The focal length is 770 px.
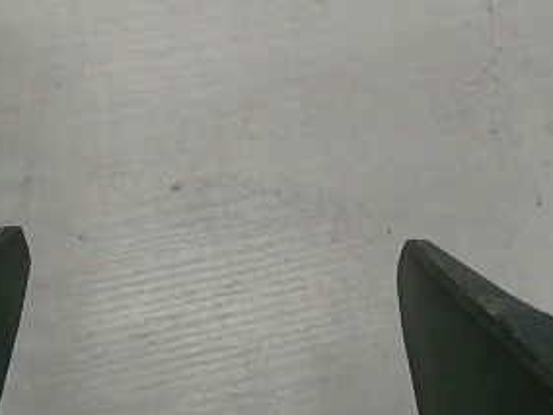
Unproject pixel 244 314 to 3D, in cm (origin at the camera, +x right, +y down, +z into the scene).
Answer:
(-1.0, 3.2, 23.1)

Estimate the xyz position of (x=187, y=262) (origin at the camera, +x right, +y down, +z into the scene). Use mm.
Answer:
(-27, 17, 235)

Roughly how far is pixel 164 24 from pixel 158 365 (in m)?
0.111

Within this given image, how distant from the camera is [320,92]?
0.250m

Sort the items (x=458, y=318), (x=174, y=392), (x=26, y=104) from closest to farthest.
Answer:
(x=458, y=318)
(x=174, y=392)
(x=26, y=104)

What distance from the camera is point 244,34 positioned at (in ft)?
0.835

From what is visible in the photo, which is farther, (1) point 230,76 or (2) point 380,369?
(1) point 230,76

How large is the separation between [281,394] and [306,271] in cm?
3.7

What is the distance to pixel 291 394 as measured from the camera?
22.6 cm

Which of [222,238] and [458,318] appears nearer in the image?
[458,318]

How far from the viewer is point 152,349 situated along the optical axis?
8.97 inches

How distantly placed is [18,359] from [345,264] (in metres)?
0.102

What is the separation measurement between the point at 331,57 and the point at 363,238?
0.202 ft

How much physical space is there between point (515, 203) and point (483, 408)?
15.5 cm

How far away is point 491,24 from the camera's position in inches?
10.19

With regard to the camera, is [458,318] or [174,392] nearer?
[458,318]

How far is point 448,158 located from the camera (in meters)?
0.246

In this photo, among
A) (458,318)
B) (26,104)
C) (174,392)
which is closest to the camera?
(458,318)

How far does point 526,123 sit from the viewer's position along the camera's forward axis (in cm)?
25.0

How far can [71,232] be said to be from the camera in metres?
0.235

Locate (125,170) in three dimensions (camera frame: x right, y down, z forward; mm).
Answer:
(-48, -12, 241)

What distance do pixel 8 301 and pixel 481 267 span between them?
0.148m

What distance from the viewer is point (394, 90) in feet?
0.825
